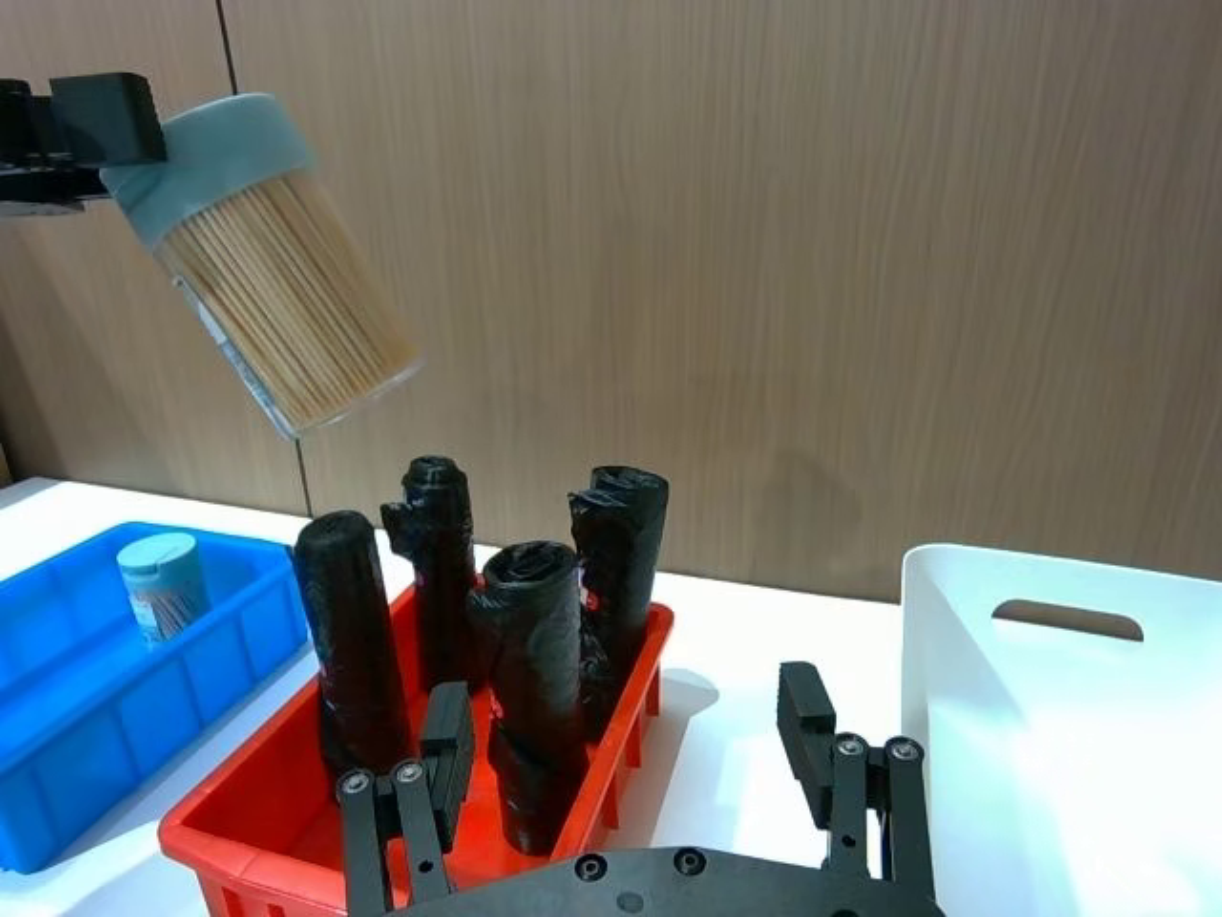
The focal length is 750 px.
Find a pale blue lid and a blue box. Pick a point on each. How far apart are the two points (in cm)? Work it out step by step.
Pale blue lid: pixel (239, 142), depth ~ 17.9 cm
Blue box: pixel (100, 707), depth ~ 39.4 cm
Offset across the image ~ 27.4 cm
Depth offset = 39.4 - 17.9 = 21.5 cm
Straight-line distance = sqrt(offset across the image**2 + depth offset**2) = sqrt(27.4**2 + 21.5**2) = 34.8 cm
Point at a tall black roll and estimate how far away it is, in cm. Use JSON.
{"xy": [430, 524], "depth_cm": 45.1}
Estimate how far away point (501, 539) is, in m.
0.70
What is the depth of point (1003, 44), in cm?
45.4
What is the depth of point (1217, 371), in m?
0.48
